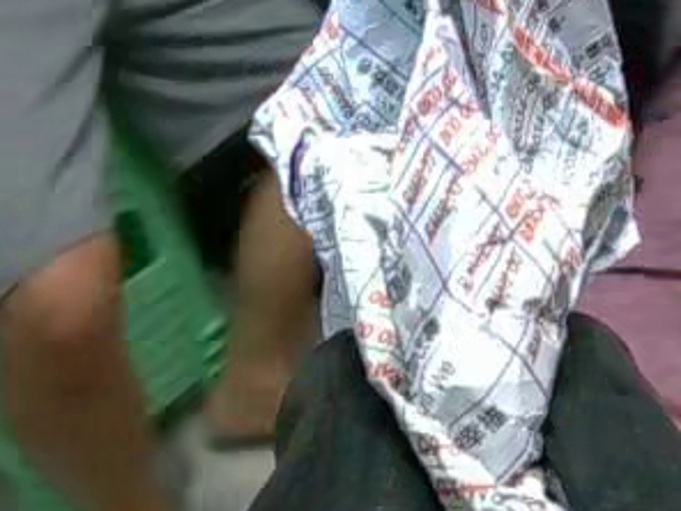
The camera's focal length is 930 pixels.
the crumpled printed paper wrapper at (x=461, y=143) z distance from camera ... 8 centimetres
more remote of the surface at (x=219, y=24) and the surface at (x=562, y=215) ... The surface at (x=219, y=24)
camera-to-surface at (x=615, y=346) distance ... 8 centimetres
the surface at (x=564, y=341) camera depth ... 7 centimetres
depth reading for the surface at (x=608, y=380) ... 7 centimetres
